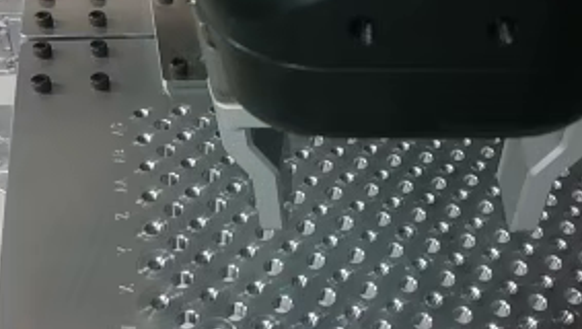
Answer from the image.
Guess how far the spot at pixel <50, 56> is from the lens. ~37.5 cm.
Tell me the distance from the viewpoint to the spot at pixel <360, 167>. ~34.2 cm.
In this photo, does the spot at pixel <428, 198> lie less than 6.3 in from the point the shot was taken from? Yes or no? No.
